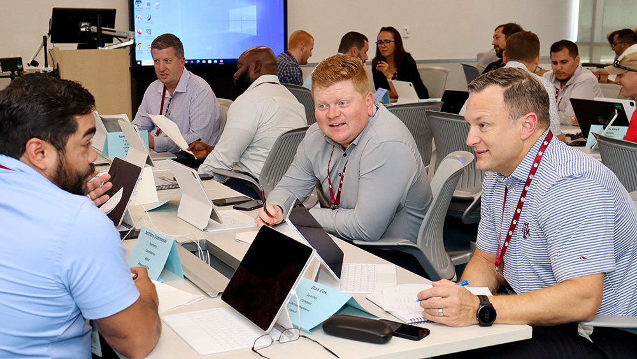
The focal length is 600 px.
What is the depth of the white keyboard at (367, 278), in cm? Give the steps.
Edge pixels: (340, 280), (396, 280)
True span ≈ 16.6 cm
Apparent span = 396 - 340 = 56 px
Distance from the camera = focal length × true span / apparent span = 600 × 16.6 / 56 = 177.9 cm
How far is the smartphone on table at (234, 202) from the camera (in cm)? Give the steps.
Edge pixels: (213, 203), (251, 198)
True span ≈ 17.2 cm
Apparent span = √((251 - 213)² + (203 - 198)²) = 38 px
Distance from the camera = focal length × true span / apparent span = 600 × 17.2 / 38 = 271.6 cm
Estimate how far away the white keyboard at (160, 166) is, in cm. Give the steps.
Edge pixels: (152, 169), (170, 168)
True span ≈ 10.0 cm
Apparent span = √((170 - 152)² + (169 - 168)²) = 18 px
Distance from the camera = focal length × true span / apparent span = 600 × 10.0 / 18 = 333.3 cm
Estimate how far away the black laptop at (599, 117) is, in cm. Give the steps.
Edge pixels: (576, 118), (628, 118)
True span ≈ 33.2 cm
Apparent span = 628 - 576 = 52 px
Distance from the camera = focal length × true span / apparent span = 600 × 33.2 / 52 = 383.1 cm
